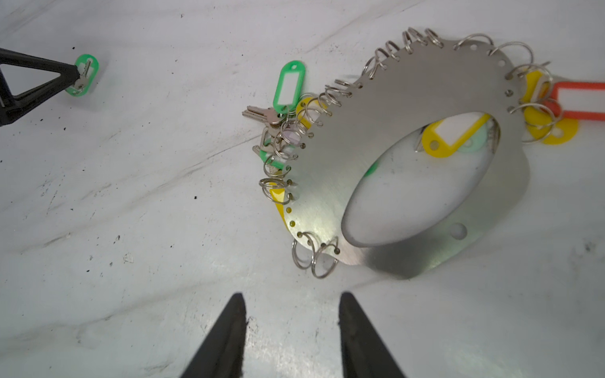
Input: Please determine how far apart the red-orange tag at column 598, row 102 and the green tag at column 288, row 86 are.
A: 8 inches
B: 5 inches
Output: A
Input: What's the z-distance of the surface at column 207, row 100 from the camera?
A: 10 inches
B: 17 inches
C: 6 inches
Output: A
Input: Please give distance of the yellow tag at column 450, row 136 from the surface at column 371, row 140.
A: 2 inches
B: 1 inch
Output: A
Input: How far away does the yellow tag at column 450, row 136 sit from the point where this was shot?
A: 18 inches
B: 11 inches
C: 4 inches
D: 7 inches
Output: D
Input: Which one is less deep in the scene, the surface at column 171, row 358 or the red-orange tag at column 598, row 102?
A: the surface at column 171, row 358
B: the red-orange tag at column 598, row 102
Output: B
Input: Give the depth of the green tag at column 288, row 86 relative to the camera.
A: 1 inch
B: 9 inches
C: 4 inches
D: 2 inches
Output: B
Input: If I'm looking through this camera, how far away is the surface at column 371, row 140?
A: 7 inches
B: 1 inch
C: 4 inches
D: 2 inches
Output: A
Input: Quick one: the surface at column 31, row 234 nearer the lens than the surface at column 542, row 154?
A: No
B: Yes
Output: A
